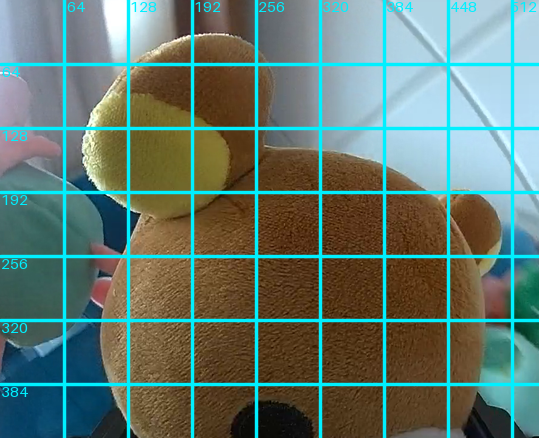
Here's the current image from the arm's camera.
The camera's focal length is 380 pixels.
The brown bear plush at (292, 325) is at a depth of 6.6 cm.
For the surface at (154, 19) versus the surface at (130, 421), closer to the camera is the surface at (130, 421).
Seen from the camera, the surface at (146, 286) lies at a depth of 7.8 cm.
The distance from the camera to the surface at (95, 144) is 6.9 cm.
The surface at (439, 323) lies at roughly 6.9 cm from the camera.
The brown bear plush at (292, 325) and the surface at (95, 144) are 5.2 cm apart.
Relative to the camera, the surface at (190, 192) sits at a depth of 7.7 cm.
